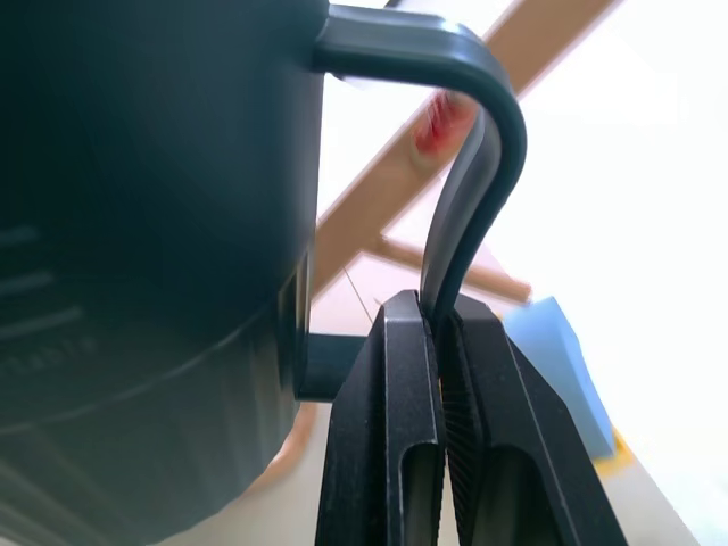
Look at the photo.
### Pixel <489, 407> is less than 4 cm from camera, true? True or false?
False

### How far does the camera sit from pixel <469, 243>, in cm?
6.9 cm

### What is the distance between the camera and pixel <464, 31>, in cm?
6.0 cm

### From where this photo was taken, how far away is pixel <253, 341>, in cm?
7.7 cm

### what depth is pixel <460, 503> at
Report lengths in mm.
67 mm

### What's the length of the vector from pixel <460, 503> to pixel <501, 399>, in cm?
1.8 cm

